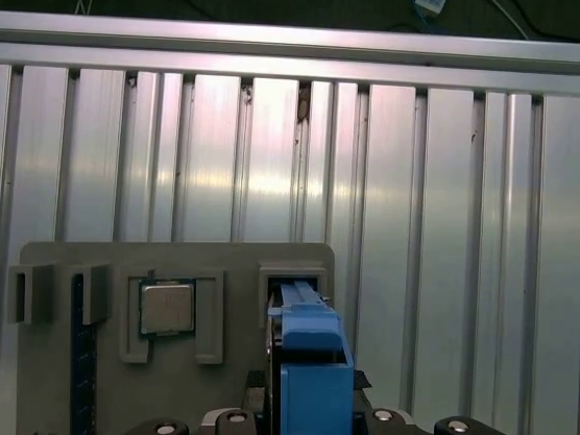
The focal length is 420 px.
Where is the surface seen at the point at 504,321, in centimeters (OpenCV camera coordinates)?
(14.5, 7.1, 28.0)

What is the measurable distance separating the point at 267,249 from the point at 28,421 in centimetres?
19.3

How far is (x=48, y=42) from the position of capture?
0.946 ft

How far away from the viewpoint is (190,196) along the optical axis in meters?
0.280

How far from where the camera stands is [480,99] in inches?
11.50

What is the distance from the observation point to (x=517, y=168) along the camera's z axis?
28.7 cm

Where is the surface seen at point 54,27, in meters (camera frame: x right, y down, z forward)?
(-0.163, -0.132, 0.282)

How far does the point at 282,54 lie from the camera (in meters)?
0.293

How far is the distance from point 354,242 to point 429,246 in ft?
0.167

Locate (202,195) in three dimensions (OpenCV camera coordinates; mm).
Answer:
(-59, -15, 280)

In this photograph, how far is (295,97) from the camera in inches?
11.24

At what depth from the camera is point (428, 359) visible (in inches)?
10.93

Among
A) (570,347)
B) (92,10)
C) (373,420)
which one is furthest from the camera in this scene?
(92,10)

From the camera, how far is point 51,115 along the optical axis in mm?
281

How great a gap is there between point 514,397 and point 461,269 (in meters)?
0.093

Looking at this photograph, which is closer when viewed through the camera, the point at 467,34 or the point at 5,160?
the point at 5,160

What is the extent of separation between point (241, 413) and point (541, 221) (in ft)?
0.847

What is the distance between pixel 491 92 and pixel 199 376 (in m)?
0.275

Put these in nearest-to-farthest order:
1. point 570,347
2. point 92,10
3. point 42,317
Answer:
point 42,317 → point 570,347 → point 92,10

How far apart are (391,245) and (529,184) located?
0.105 metres

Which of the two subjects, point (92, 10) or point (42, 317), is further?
point (92, 10)

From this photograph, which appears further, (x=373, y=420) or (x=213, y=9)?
(x=213, y=9)

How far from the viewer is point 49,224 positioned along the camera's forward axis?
0.276 metres
